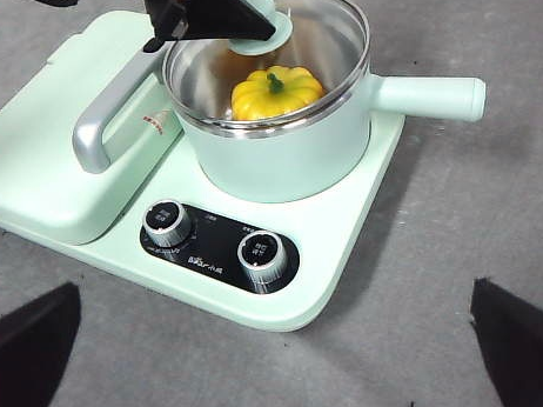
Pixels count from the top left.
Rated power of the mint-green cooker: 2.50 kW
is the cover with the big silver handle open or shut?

shut

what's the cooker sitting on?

a plain grey surface

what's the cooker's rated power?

The cooker is rated at 2.50 kW.

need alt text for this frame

A mint-green two-part cooker with a yellow pumpkin in its pot, seen from a gripper camera.

Are the camera and the spot at column 125, row 338 separated by more than 60 centimetres? Return a boolean.

false

Could you estimate how far the pumpkin near column 276, row 94 is from the camera?

It's about 42.0 centimetres away.

